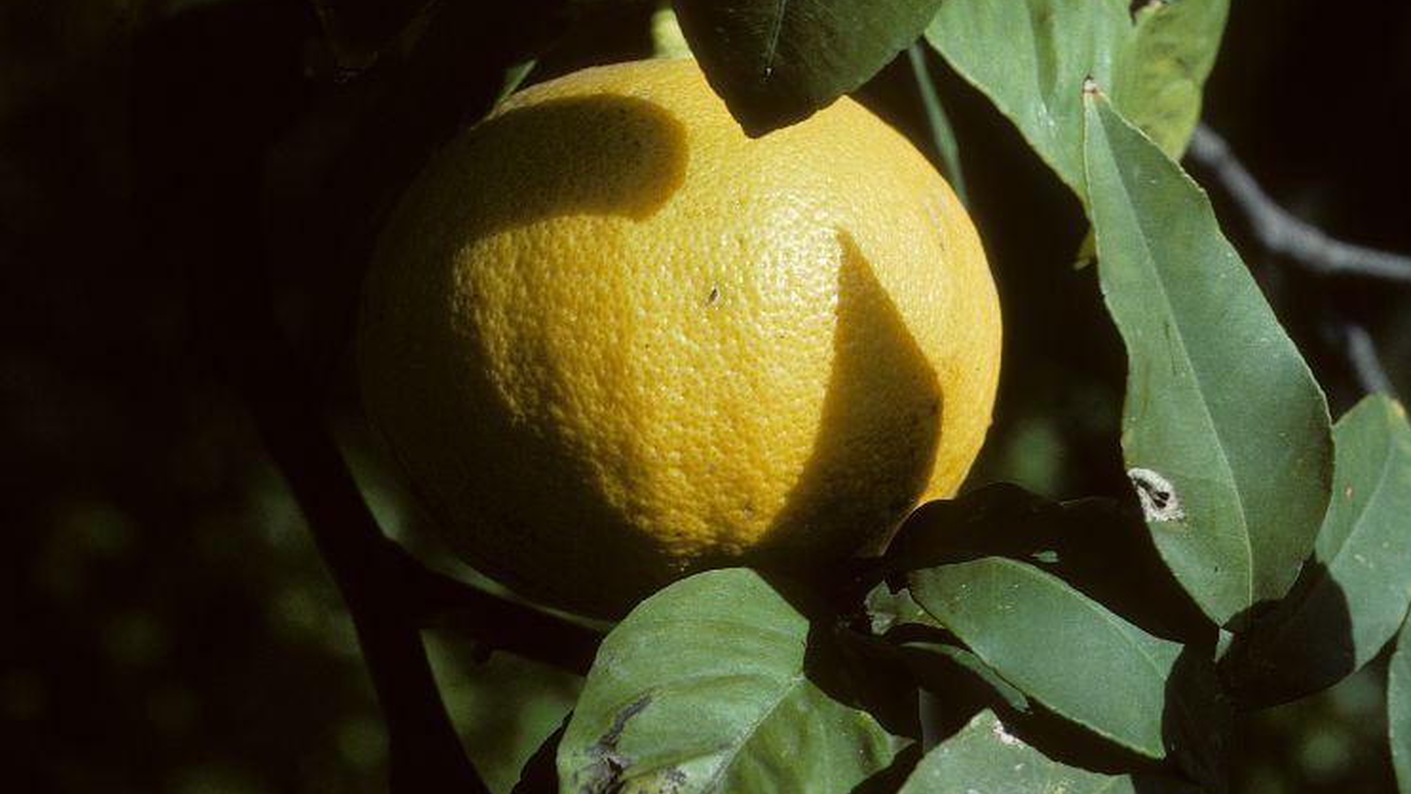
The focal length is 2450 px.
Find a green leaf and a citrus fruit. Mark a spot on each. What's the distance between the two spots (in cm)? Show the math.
Green leaf: pixel (1203, 382), depth ≈ 35.5 cm
Citrus fruit: pixel (673, 339), depth ≈ 36.2 cm
Offset in the image plane ≈ 7.7 cm
Depth offset = 36.2 − 35.5 = 0.7 cm
Straight-line distance = √(offset in the image plane² + depth offset²) = √(7.7² + 0.7²) = 7.7 cm
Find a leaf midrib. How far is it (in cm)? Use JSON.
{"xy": [1187, 361], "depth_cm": 35.4}
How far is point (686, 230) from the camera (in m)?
0.365
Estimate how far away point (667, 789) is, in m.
0.341
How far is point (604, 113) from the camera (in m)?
0.379
